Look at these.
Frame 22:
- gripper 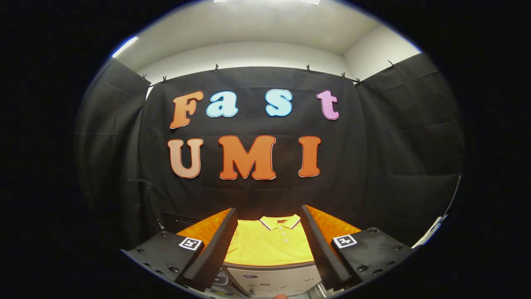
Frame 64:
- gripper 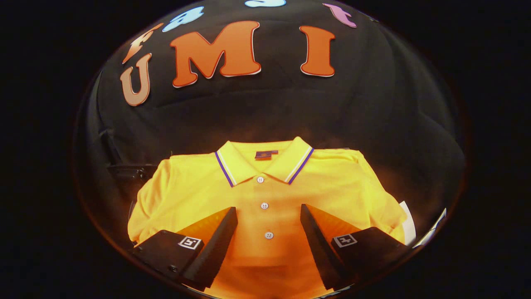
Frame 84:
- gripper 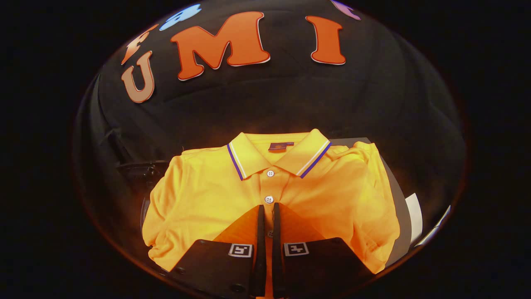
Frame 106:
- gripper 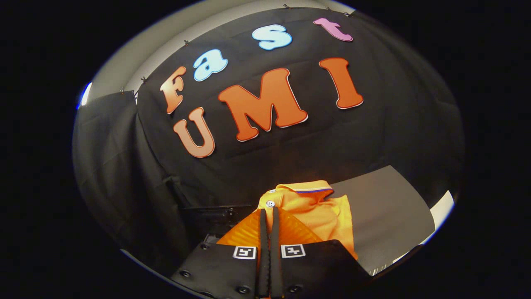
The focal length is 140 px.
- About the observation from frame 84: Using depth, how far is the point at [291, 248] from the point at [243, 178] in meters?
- distance from the point at [291, 248] to the point at [243, 178] is roughly 0.157 m
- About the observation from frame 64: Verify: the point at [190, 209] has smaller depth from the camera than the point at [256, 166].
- yes
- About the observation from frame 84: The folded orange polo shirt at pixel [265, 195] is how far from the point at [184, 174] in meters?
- From the point at [184, 174] to the folded orange polo shirt at pixel [265, 195] it is 0.164 m.
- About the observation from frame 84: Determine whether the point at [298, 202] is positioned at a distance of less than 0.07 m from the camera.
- no
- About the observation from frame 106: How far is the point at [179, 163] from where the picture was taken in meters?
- From where the picture was taken, the point at [179, 163] is about 0.892 m away.
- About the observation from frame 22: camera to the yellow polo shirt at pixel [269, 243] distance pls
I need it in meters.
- The yellow polo shirt at pixel [269, 243] lies at roughly 0.375 m from the camera.
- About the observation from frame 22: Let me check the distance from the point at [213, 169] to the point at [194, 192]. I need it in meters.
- The actual distance between the point at [213, 169] and the point at [194, 192] is close to 0.261 m.
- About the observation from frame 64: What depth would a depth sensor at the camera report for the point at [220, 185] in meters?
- From the lens, the point at [220, 185] is about 0.207 m away.
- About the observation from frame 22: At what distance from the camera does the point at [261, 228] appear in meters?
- The distance between the lens and the point at [261, 228] is 0.479 m.
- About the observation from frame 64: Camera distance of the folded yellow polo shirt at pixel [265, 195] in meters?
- The folded yellow polo shirt at pixel [265, 195] is at a depth of 0.190 m.
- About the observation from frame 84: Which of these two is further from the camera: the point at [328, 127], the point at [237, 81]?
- As for the point at [328, 127] and the point at [237, 81], the farther away is the point at [328, 127].
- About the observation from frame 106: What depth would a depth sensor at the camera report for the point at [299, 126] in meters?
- The z-distance from the camera to the point at [299, 126] is 0.633 m.
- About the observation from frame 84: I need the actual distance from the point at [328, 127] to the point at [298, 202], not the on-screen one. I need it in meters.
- Between the point at [328, 127] and the point at [298, 202], the distance is 0.611 m.
